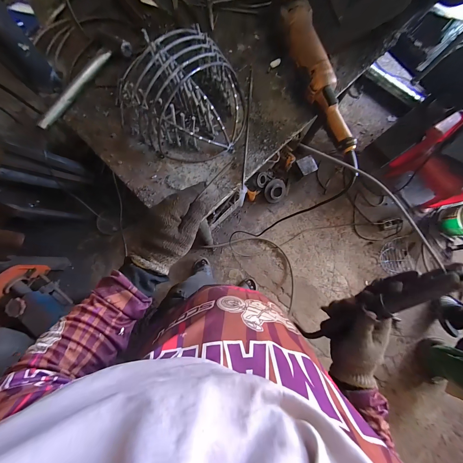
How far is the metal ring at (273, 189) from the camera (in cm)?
133.8
